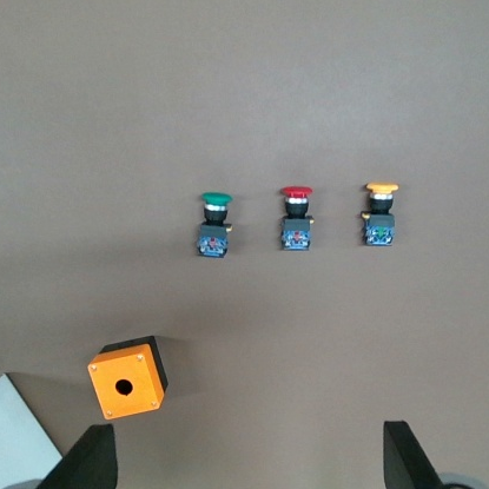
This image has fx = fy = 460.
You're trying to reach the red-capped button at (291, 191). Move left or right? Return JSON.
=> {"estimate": "right"}
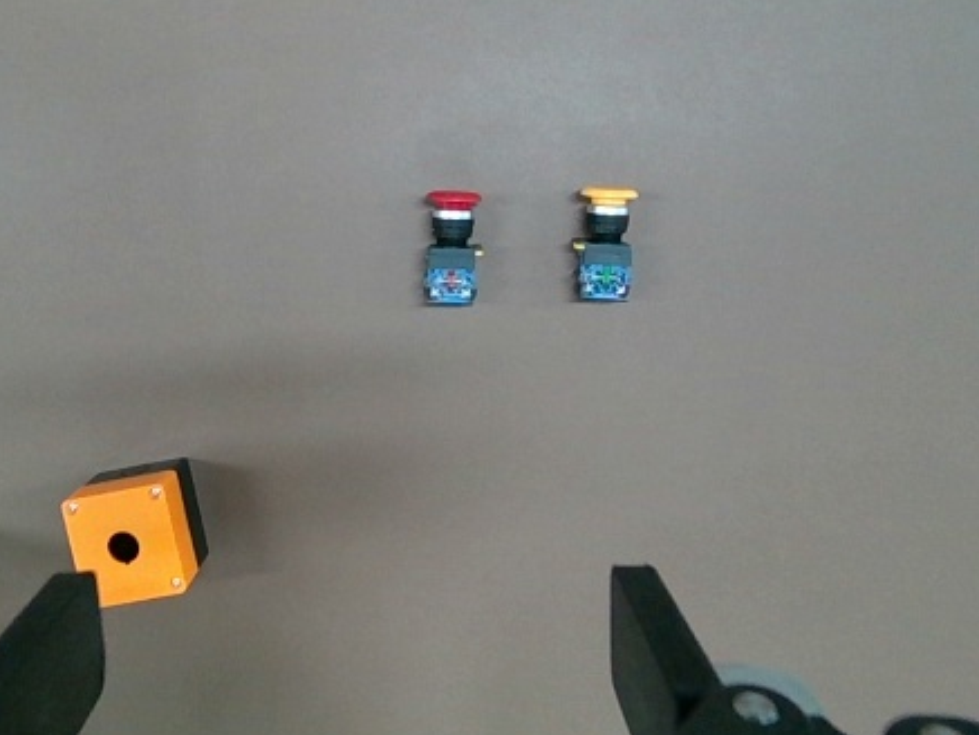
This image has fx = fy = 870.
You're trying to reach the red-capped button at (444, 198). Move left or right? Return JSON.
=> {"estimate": "right"}
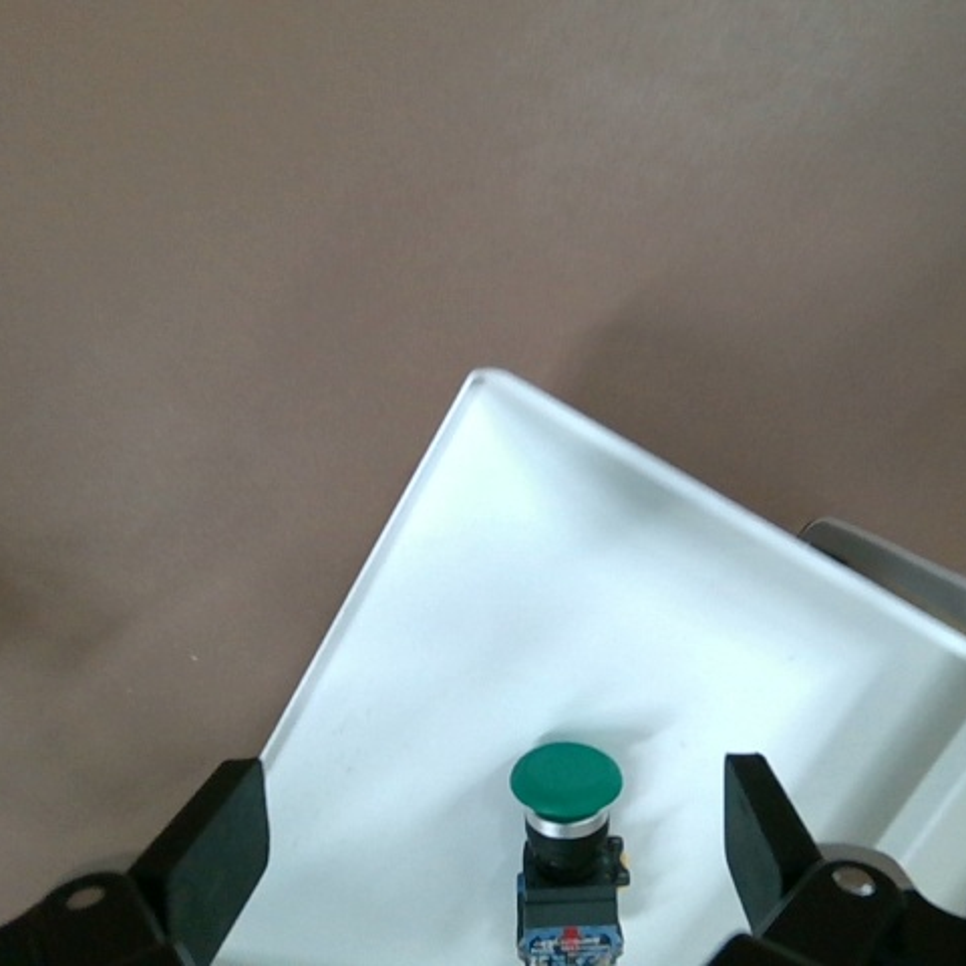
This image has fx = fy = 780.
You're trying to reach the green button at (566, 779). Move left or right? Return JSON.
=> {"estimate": "right"}
